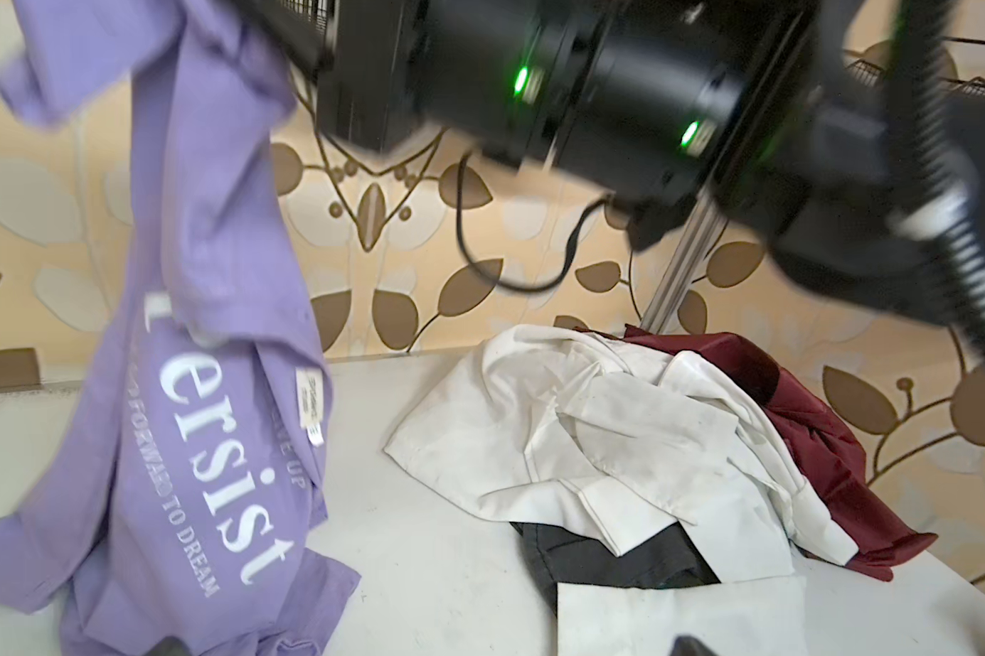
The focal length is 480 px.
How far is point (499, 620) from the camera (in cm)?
38.9
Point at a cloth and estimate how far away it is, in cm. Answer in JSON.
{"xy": [597, 436], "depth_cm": 49.1}
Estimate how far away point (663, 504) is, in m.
0.429
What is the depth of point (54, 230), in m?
0.438
